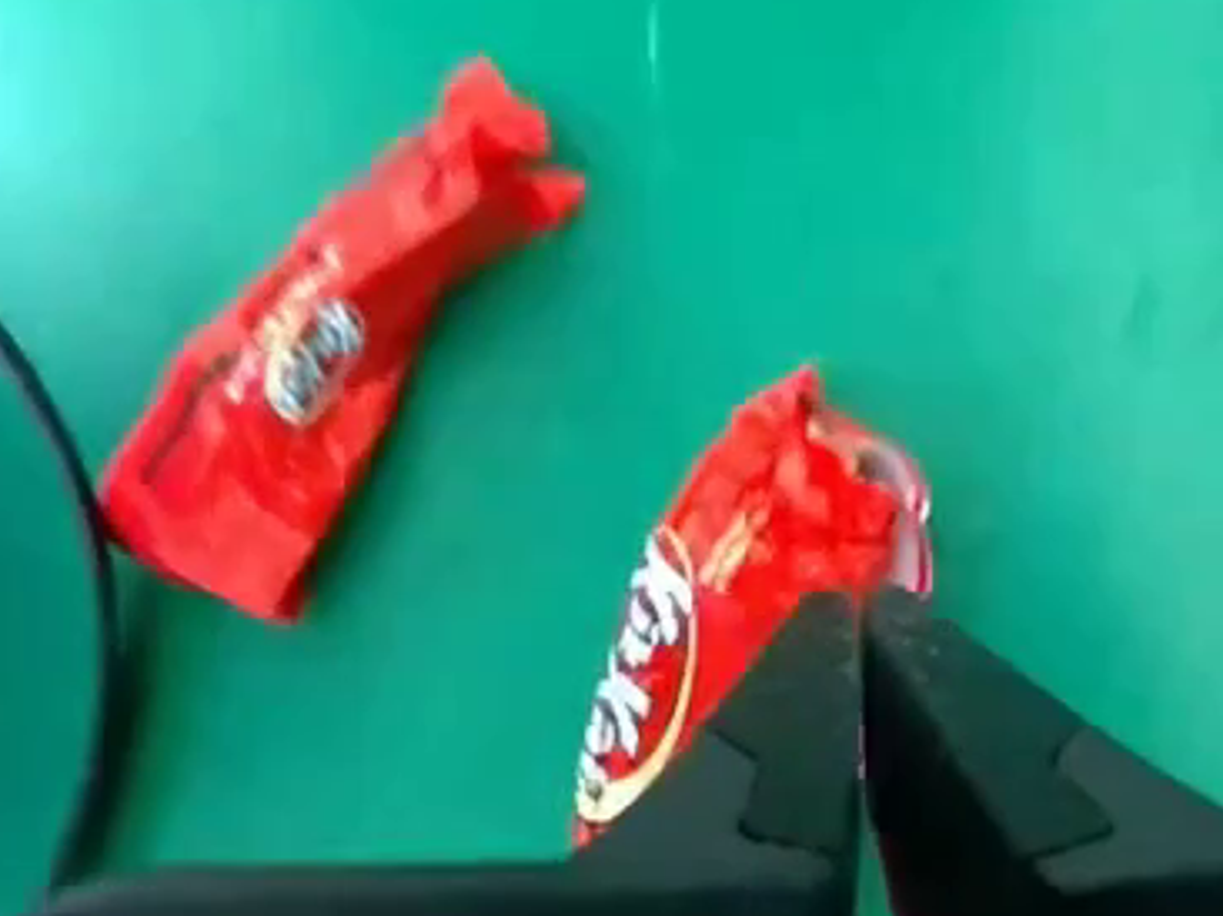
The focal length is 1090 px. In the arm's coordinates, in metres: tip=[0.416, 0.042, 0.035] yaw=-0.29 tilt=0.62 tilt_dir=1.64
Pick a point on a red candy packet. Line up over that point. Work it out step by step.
Red candy packet: at (676, 593)
Where the gripper would land: (887, 664)
Offset right in the image: about -0.022 m
Offset up in the image: about 0.008 m
Image right, in the arm's axes = (cos(yaw), sin(yaw)) = (cos(-0.29), sin(-0.29)) = (0.958, -0.286)
Image up, in the arm's axes = (-sin(yaw), cos(yaw)) = (0.286, 0.958)
Move = offset right * image right + offset up * image up = -0.022 * (0.958, -0.286) + 0.008 * (0.286, 0.958) = (-0.019, 0.014) m
Goal = tip + move = (0.416, 0.042) + (-0.019, 0.014) = (0.397, 0.056) m
Length of the move = sqrt((-0.019)^2 + 0.014^2) = 0.024 m
Already lined up (within 0.02 m)? 0.024 >= 0.02, so no
